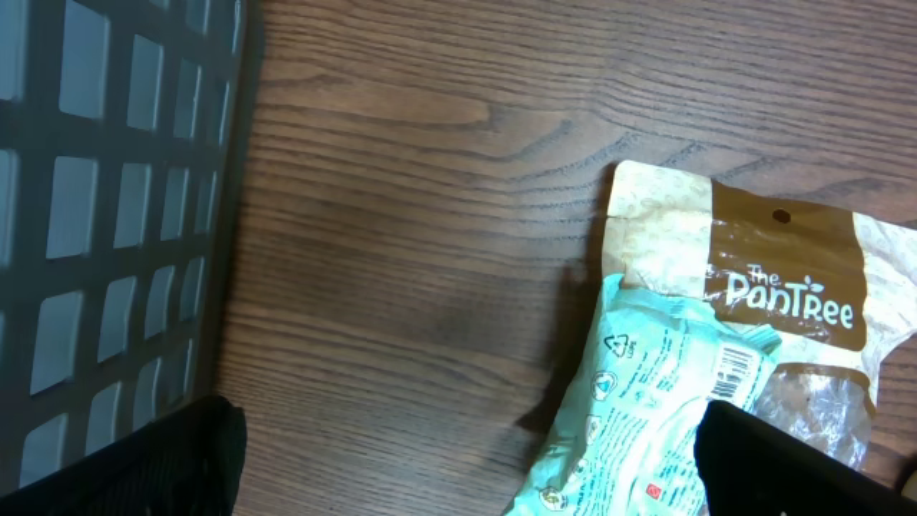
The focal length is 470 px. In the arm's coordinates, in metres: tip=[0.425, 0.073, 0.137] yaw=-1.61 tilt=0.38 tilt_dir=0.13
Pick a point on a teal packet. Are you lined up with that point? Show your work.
Teal packet: pixel (666, 363)
Going straight down, the gripper lands at: (477, 301)
Offset right in the picture ≈ 0.076 m
Offset up in the picture ≈ -0.013 m
Picture right, in the arm's axes = (cos(yaw), sin(yaw)) = (cos(-1.61), sin(-1.61)) = (-0.039, -0.999)
Picture up, in the arm's axes = (-sin(yaw), cos(yaw)) = (0.999, -0.039)
Move = offset right × picture right + offset up × picture up = 0.076 × (-0.039, -0.999) + (-0.013) × (0.999, -0.039) = (-0.016, -0.075) m
New position = tip + move = (0.425, 0.073) + (-0.016, -0.075) = (0.409, -0.002) m
Length of the move = √((-0.016)² + (-0.075)²) = 0.077 m
Lined up (within 0.02 m)? 0.077 ≥ 0.02, so no
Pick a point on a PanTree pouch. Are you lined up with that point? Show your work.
PanTree pouch: pixel (797, 265)
Going straight down, the gripper lands at: (477, 301)
Offset right in the picture ≈ 0.136 m
Offset up in the picture ≈ 0.023 m
Picture right, in the arm's axes = (cos(yaw), sin(yaw)) = (cos(-1.61), sin(-1.61)) = (-0.039, -0.999)
Picture up, in the arm's axes = (-sin(yaw), cos(yaw)) = (0.999, -0.039)
Move = offset right × picture right + offset up × picture up = 0.136 × (-0.039, -0.999) + 0.023 × (0.999, -0.039) = (0.018, -0.137) m
New position = tip + move = (0.425, 0.073) + (0.018, -0.137) = (0.443, -0.064) m
Length of the move = √(0.018² + (-0.137)²) = 0.138 m
Lined up (within 0.02 m)? 0.138 ≥ 0.02, so no
